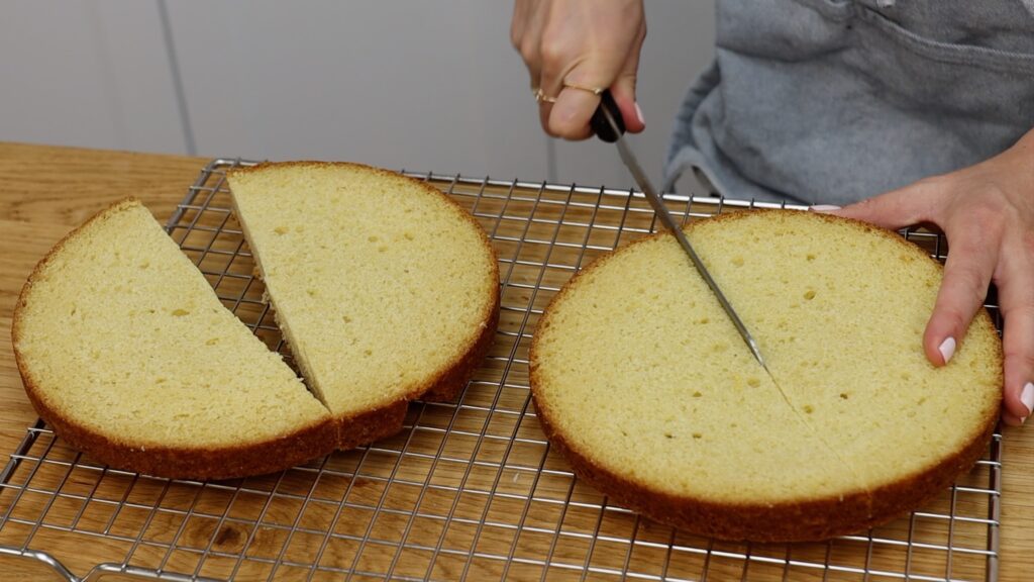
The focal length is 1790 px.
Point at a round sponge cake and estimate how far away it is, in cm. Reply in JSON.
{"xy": [741, 417], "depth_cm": 82.8}
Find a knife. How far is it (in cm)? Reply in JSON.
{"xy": [614, 135], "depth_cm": 99.6}
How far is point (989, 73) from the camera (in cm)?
99.1
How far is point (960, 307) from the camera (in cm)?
86.6
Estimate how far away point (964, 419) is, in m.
0.82
